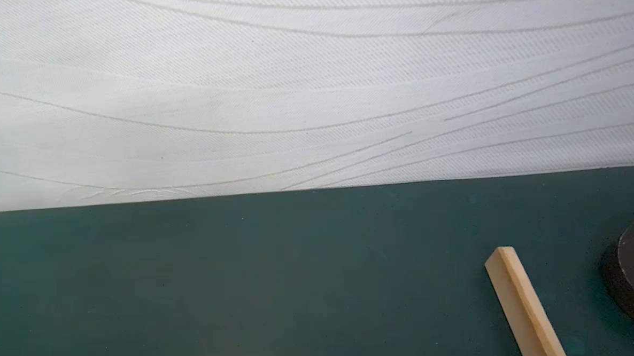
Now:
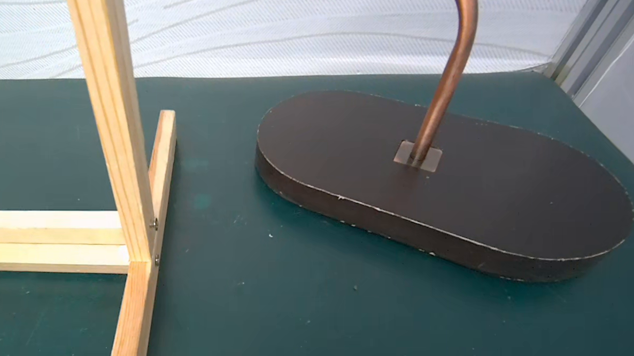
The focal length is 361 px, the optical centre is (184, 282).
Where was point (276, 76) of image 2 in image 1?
[556, 165]
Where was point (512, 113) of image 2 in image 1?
out of view
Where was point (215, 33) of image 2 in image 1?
[496, 137]
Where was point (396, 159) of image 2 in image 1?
out of view
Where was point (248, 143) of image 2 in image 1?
[577, 264]
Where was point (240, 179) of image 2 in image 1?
[598, 315]
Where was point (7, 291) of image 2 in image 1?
out of view
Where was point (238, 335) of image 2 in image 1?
out of view
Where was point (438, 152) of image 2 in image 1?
out of view
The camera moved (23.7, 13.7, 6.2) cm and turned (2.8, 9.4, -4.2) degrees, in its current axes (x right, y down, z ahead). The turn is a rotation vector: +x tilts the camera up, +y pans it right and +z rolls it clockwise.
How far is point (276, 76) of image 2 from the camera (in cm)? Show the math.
Same point in image 1: (556, 165)
Lens distortion: small, but non-square pixels can throw off triangulation
Depth by eye ~ 38.4 cm
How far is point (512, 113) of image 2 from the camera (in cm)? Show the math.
Same point in image 1: out of view, so can't triangulate
Depth by eye ~ 31.5 cm
